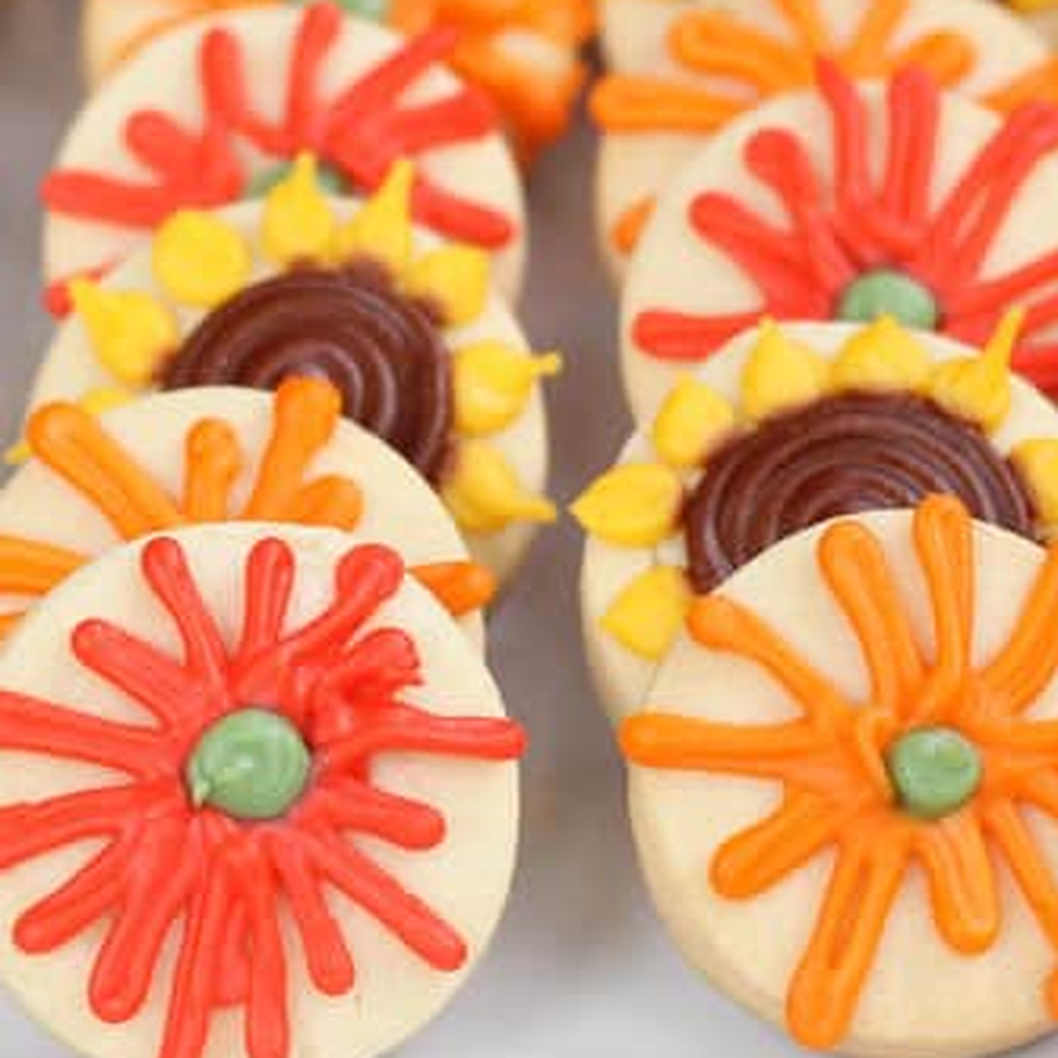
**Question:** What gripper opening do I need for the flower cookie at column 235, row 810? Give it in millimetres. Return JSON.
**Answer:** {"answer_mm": 40}

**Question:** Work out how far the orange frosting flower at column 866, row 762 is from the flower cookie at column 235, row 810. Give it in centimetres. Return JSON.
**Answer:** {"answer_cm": 4}

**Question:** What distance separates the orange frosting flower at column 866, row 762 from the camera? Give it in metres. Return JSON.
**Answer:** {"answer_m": 0.27}

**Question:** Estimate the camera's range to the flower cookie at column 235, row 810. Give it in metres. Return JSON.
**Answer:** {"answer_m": 0.27}

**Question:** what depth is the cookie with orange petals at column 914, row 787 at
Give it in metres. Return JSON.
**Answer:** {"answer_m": 0.27}

